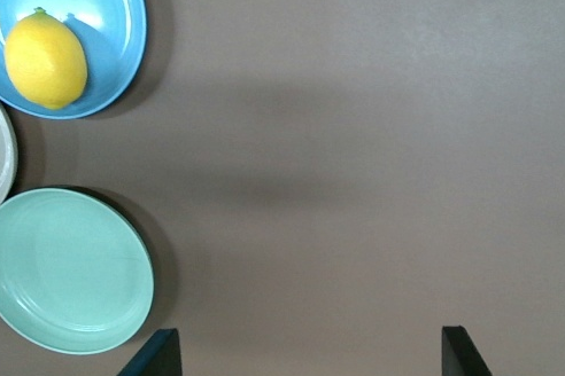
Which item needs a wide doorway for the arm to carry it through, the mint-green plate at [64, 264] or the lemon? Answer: the mint-green plate
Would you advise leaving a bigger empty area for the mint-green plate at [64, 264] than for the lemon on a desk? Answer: yes
